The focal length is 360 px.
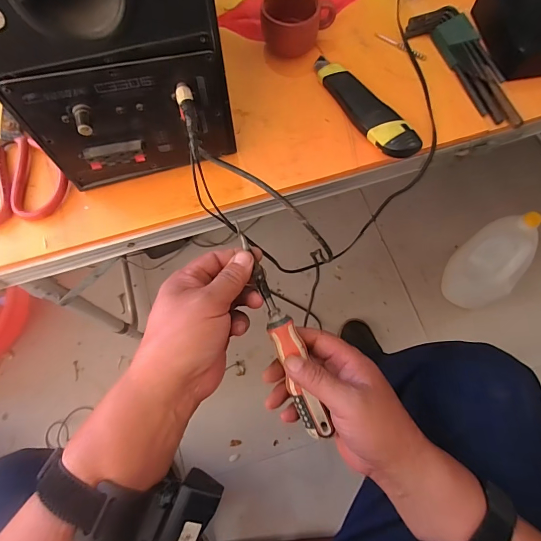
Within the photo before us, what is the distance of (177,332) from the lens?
0.259 meters

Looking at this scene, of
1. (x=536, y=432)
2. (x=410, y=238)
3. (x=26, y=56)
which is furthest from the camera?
(x=410, y=238)

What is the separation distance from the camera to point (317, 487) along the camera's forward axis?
2.357ft

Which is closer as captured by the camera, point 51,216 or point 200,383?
point 200,383

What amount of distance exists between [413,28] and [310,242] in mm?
556

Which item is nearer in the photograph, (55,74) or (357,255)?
(55,74)

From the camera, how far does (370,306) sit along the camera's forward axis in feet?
2.862

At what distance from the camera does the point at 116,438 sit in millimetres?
237

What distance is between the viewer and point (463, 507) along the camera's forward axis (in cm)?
25.8

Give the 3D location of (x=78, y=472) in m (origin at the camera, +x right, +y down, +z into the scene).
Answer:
(-0.121, 0.127, 0.228)

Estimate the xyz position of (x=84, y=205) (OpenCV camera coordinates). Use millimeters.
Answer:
(-189, -66, 367)

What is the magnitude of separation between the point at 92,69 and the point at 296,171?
0.202 metres

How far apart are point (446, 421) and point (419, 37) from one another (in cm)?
43.2

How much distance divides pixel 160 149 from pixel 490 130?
0.347 metres

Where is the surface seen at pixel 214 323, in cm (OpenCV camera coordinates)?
(-4.1, 3.9, 26.8)

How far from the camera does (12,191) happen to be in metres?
0.361

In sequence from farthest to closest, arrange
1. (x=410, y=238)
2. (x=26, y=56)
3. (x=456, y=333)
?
(x=410, y=238)
(x=456, y=333)
(x=26, y=56)

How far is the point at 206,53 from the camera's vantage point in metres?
0.264

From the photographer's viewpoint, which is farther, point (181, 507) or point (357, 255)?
point (357, 255)

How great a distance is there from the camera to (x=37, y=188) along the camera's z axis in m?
0.375

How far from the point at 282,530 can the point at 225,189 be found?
0.696 metres

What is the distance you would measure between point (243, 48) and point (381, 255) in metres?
0.616

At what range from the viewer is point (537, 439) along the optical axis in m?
0.329
